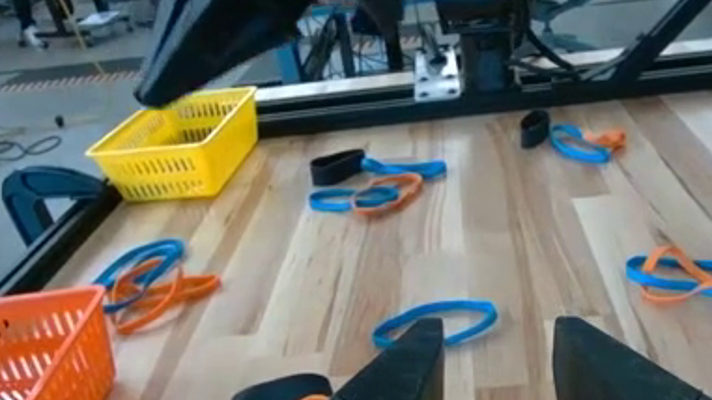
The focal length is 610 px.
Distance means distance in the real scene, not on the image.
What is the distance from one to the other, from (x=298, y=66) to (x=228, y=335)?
1.46 metres

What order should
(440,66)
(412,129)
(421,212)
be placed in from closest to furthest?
(421,212)
(412,129)
(440,66)

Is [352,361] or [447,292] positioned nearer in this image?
[352,361]

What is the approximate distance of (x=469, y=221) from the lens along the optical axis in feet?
1.51

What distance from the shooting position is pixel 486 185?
50.6 centimetres

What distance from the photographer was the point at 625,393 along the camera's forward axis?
2.72 inches

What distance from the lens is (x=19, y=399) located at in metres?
0.38

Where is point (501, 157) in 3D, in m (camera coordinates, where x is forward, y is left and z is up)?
(0.548, -0.135, 0.039)

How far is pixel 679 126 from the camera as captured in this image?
1.770 ft

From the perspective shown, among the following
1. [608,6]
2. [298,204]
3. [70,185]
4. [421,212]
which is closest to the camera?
[421,212]

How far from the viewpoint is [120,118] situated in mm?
3879

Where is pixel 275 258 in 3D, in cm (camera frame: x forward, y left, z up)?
(46.8, 5.8, -4.5)

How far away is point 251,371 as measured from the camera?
14.20 inches

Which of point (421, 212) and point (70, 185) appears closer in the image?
point (421, 212)

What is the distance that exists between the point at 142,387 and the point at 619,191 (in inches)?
14.32

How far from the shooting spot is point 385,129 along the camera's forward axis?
657 millimetres

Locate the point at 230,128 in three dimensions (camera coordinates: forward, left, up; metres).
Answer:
(0.611, 0.116, 0.068)

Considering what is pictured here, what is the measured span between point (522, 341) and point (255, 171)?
14.17 inches

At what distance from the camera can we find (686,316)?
0.32 meters

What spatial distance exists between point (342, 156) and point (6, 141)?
3790 mm

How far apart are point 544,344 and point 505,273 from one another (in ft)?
0.24

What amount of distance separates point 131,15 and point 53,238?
584.2 centimetres

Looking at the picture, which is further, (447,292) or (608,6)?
(608,6)
